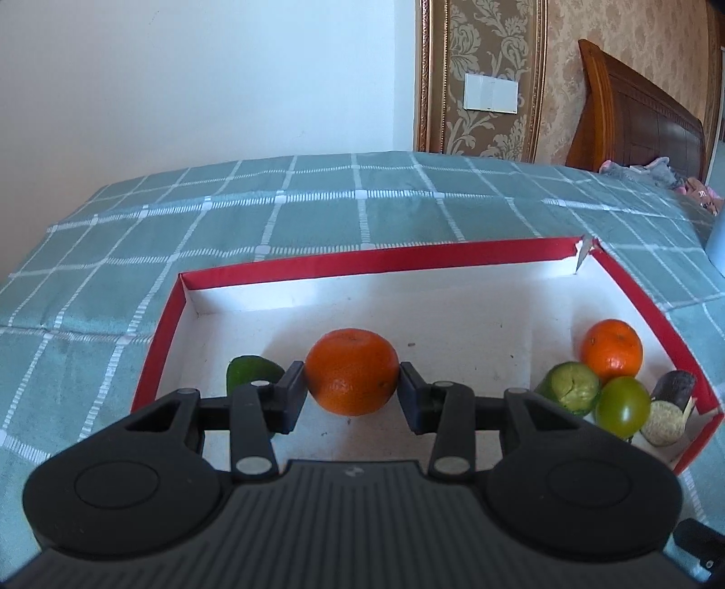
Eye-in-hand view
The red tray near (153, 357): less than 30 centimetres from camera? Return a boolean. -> true
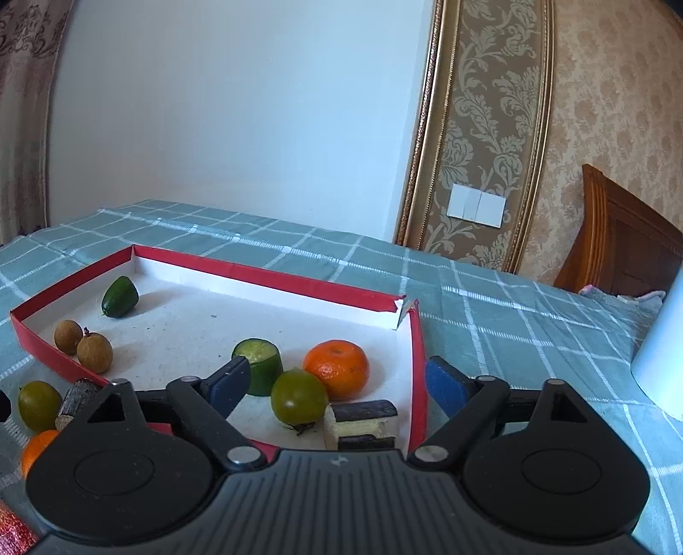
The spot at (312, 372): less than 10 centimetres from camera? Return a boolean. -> false
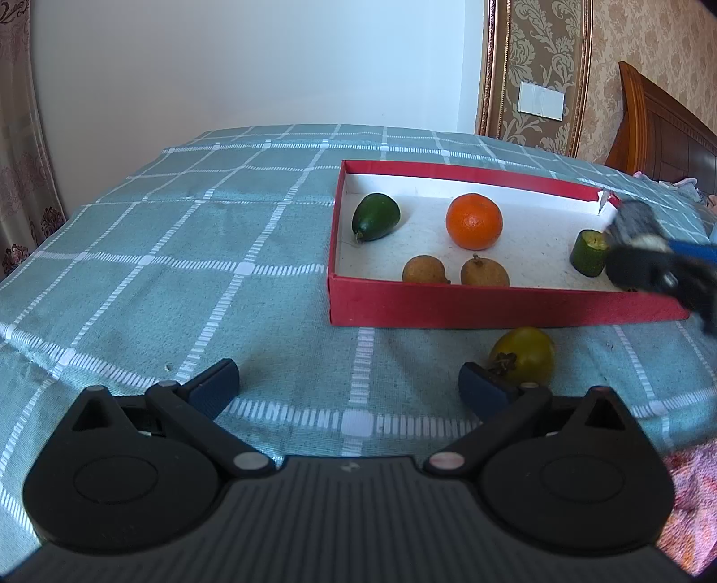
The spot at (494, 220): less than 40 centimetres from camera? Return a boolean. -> true
